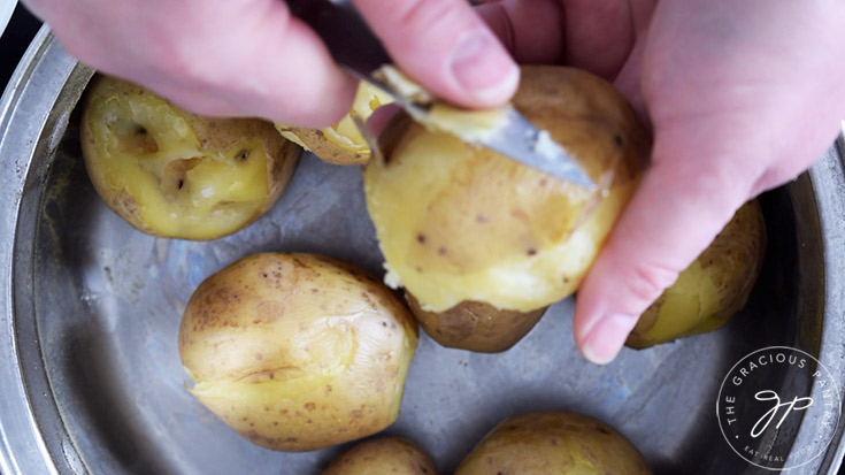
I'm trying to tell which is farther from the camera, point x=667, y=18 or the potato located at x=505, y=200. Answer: point x=667, y=18
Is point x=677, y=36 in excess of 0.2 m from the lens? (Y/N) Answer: Y
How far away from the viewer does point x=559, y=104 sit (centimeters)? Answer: 27.2 cm
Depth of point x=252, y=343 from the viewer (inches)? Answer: 14.1 in
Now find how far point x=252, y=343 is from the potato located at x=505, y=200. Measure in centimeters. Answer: 12.7 cm
